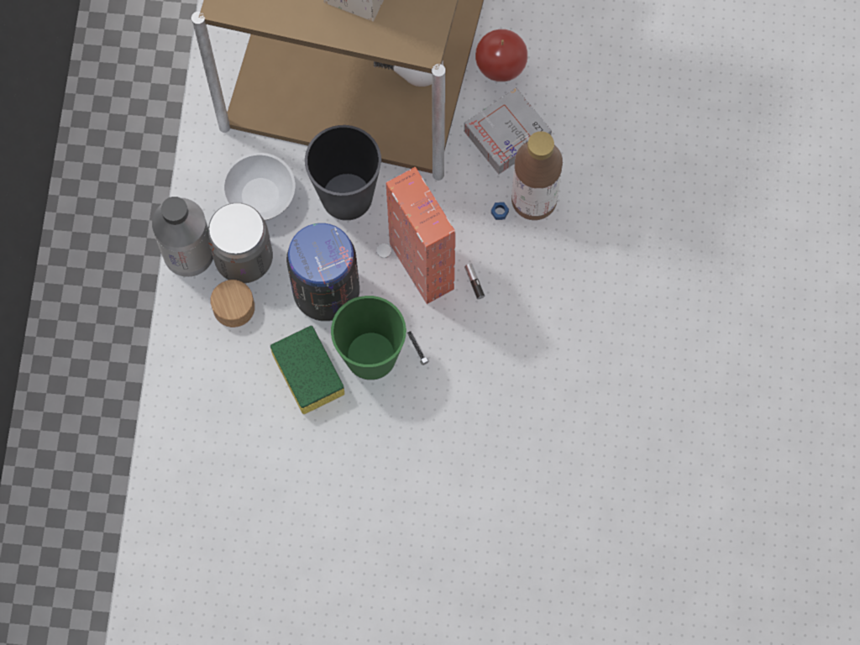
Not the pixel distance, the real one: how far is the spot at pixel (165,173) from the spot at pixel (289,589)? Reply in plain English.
3.7 ft or so.
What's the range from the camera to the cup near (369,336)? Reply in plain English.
The cup near (369,336) sits about 7.8 ft away.
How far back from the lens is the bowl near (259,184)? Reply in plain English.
I'd say 8.0 ft.
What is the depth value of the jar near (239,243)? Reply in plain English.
Its depth is about 7.6 ft.
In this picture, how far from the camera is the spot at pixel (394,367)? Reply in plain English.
7.7 ft, roughly.
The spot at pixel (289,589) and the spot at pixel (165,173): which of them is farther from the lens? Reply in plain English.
The spot at pixel (165,173) is the farther one.
